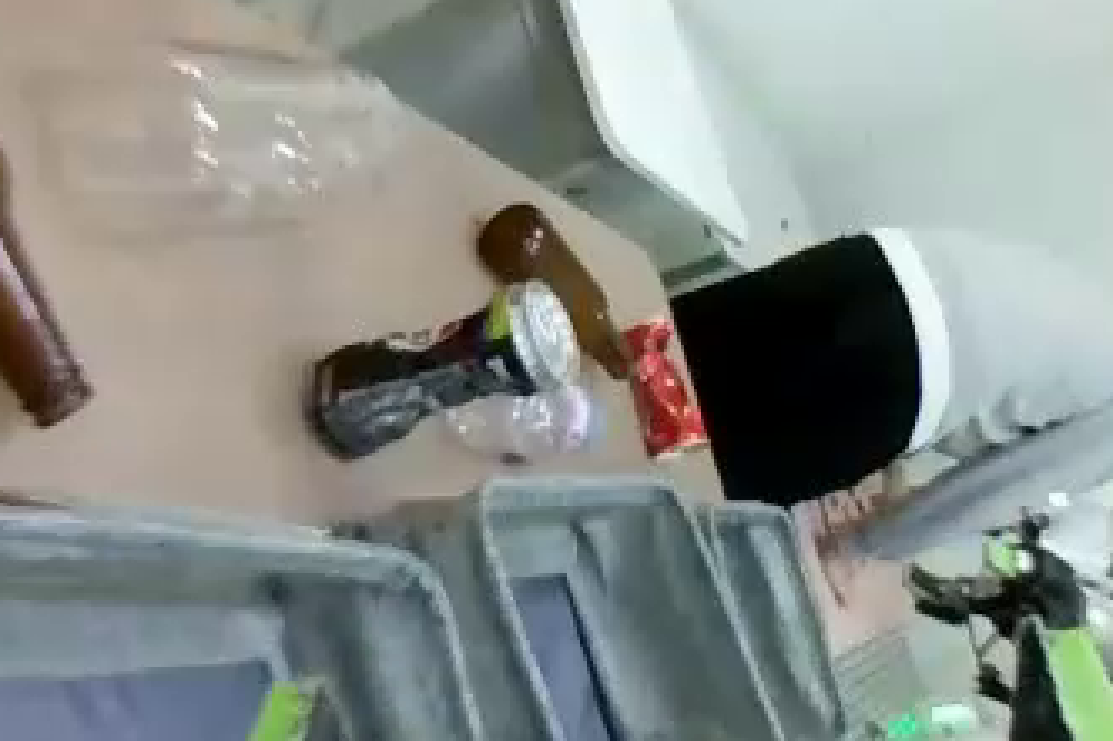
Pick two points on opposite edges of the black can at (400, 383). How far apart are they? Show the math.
True size ≈ 13.8 cm
Edges: (308, 416), (567, 325)
Size in the image = √((567 - 308)² + (416 - 325)²) = 275 px
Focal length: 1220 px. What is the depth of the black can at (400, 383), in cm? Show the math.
Depth = focal length · true size / size in the image = 1220 · 13.8 / 275 = 61.2 cm
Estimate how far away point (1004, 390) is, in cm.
149.5
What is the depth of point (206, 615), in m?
0.466
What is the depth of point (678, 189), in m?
1.616
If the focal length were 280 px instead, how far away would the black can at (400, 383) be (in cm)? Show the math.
Depth = focal length · true size / size in the image = 280 · 13.8 / 275 = 14.1 cm
